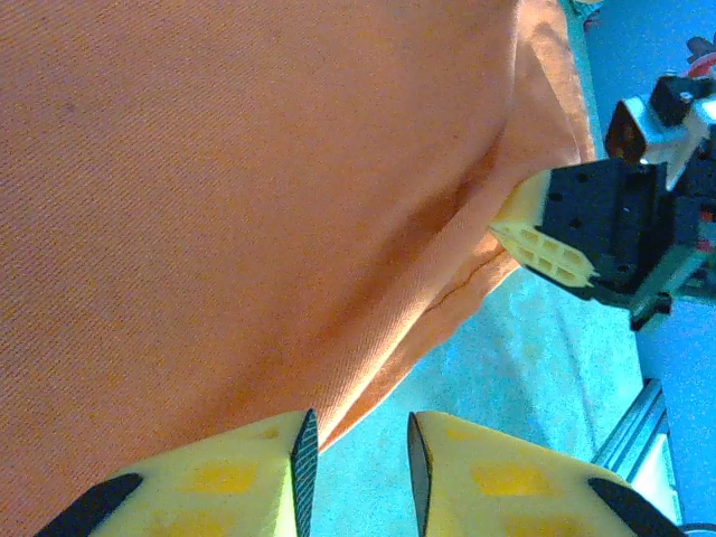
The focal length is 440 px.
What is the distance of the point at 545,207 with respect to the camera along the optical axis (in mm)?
221

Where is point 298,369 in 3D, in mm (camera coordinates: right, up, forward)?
(-26, -44, 190)

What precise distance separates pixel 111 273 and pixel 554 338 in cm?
34.7

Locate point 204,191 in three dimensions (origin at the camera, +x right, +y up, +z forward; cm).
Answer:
(-6.0, 3.0, 17.2)

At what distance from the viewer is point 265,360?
0.182 metres

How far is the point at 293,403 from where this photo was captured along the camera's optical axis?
0.184 metres

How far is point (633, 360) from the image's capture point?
0.523 metres

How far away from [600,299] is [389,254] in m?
0.114

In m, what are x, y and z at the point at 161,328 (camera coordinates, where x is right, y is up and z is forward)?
(-0.070, -0.021, 0.155)

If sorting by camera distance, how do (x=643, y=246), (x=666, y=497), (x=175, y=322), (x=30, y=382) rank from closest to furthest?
(x=30, y=382) → (x=175, y=322) → (x=643, y=246) → (x=666, y=497)

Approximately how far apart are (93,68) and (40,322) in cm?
8.6

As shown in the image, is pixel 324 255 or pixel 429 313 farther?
pixel 429 313

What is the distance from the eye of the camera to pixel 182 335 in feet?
0.526

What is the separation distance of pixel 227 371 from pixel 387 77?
187 millimetres

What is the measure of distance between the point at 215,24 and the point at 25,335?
138mm

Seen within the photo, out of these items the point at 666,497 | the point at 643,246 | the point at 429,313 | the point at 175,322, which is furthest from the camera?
the point at 666,497

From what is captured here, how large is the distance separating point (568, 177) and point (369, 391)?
0.488 ft

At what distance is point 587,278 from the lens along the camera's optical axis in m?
0.224

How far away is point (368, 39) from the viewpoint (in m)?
0.248

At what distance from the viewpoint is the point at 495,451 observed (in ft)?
0.232

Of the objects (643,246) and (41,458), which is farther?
(643,246)

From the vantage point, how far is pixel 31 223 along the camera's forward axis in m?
0.132

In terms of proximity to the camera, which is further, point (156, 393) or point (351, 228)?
point (351, 228)
